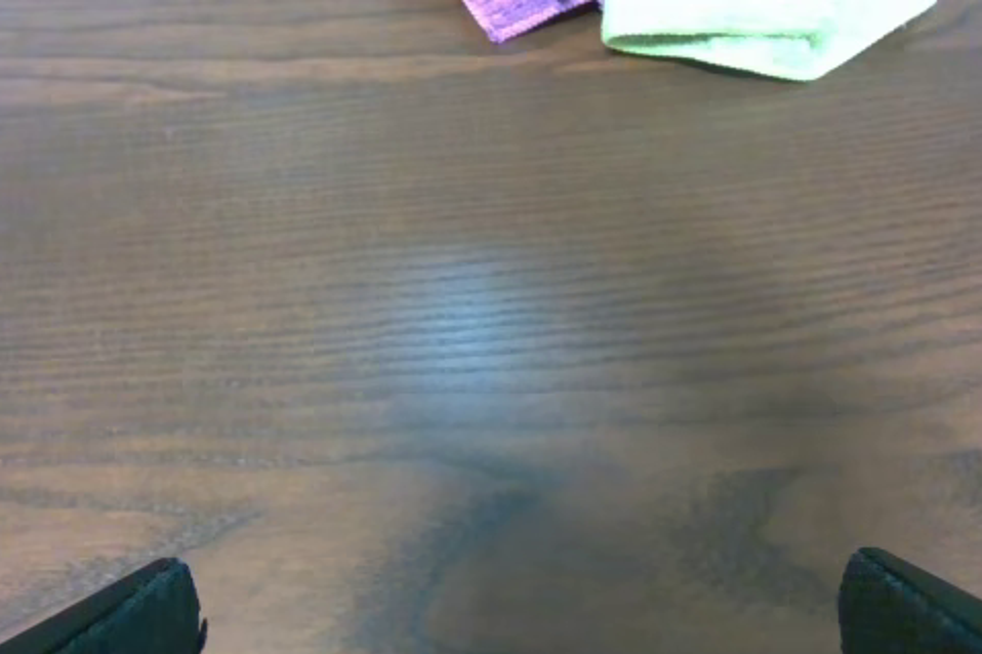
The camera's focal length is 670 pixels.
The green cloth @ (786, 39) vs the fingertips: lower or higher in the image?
higher
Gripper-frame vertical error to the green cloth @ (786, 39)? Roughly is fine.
up: 8 centimetres
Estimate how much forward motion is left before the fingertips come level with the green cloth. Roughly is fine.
23 centimetres
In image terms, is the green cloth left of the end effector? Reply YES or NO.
NO
